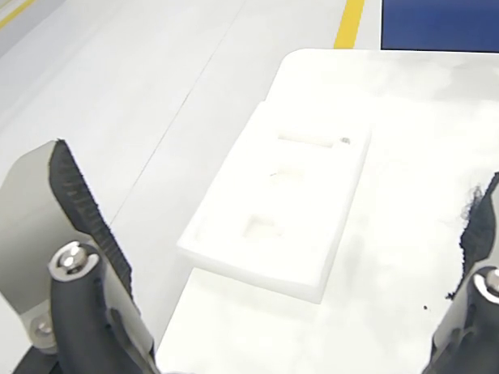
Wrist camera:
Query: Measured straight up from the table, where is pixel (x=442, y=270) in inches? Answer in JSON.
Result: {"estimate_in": 0.0}
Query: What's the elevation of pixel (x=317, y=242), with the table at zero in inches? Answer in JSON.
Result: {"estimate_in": 1.5}
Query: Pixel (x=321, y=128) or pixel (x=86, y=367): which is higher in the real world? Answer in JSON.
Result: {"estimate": "pixel (x=86, y=367)"}
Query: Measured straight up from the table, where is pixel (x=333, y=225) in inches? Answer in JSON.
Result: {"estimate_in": 1.7}
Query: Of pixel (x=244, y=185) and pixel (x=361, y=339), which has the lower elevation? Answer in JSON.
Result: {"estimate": "pixel (x=361, y=339)"}
